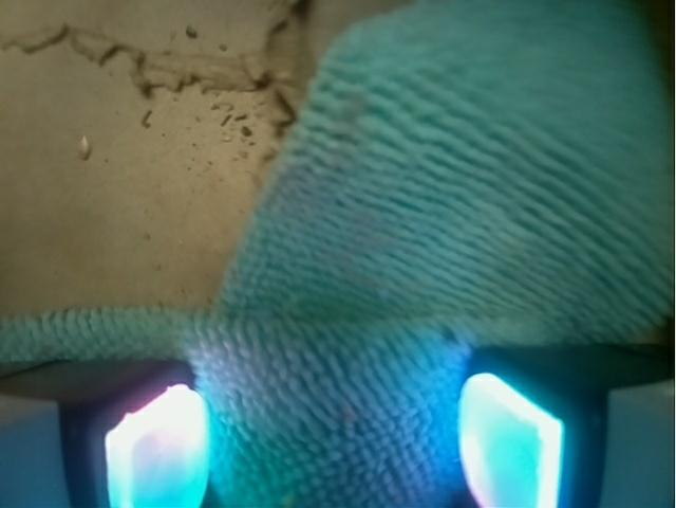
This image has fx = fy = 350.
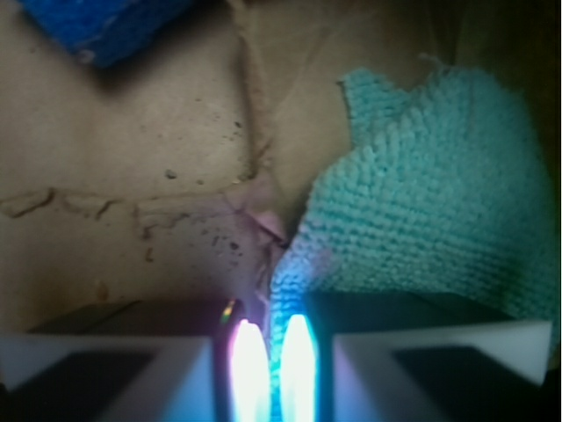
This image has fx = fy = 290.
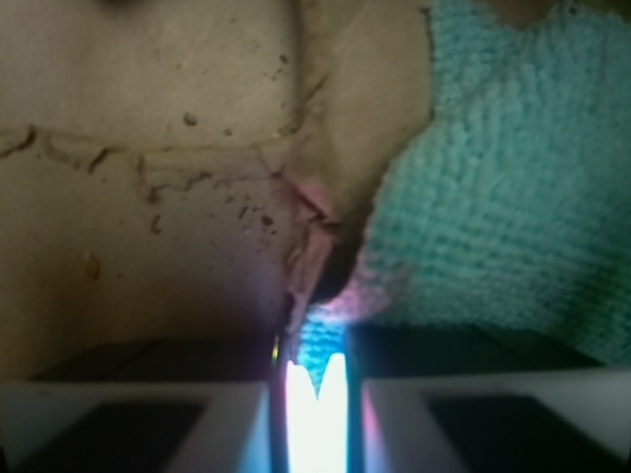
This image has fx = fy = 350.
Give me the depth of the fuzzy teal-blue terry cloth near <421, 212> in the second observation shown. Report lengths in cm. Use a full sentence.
The camera sees the fuzzy teal-blue terry cloth near <421, 212> in the second observation shown at a depth of 6.1 cm.
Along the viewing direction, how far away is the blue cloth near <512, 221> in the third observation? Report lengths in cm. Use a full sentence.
The distance from the camera to the blue cloth near <512, 221> in the third observation is 5.4 cm.
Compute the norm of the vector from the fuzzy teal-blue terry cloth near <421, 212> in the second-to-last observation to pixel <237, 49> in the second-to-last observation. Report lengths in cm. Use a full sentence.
The real-world distance between the fuzzy teal-blue terry cloth near <421, 212> in the second-to-last observation and pixel <237, 49> in the second-to-last observation is approximately 5.3 cm.
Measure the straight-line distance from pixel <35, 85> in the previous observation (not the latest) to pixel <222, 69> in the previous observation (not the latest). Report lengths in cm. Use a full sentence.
From pixel <35, 85> in the previous observation (not the latest) to pixel <222, 69> in the previous observation (not the latest) it is 4.0 cm.
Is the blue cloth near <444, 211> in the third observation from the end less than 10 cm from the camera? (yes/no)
Yes
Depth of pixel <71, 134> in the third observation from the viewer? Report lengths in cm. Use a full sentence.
The estimated depth of pixel <71, 134> in the third observation from the camera is 5.3 cm.
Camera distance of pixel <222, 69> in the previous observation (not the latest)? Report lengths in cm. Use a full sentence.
From the lens, pixel <222, 69> in the previous observation (not the latest) is about 6.2 cm away.
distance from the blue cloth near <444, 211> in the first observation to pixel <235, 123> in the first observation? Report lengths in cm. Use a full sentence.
In the real scene, the blue cloth near <444, 211> in the first observation and pixel <235, 123> in the first observation are separated by 4.3 cm, point to point.
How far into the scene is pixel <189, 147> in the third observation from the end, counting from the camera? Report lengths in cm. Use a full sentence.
The distance between the lens and pixel <189, 147> in the third observation from the end is 6.5 cm.
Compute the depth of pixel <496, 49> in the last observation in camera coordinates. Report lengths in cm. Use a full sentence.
Pixel <496, 49> in the last observation sits 5.5 cm from the camera.
